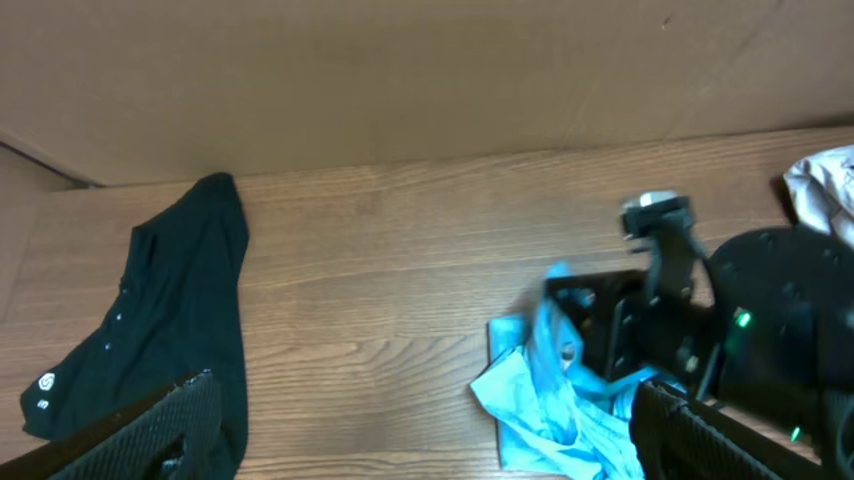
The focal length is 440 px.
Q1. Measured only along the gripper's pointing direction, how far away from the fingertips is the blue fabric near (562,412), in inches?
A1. Roughly 9.4 inches.

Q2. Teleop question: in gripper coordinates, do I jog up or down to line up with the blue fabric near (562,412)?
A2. For pointing at the blue fabric near (562,412), the required vertical shift in gripper coordinates is down.

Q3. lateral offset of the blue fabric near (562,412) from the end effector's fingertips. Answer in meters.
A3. For the blue fabric near (562,412): 0.133 meters to the right.

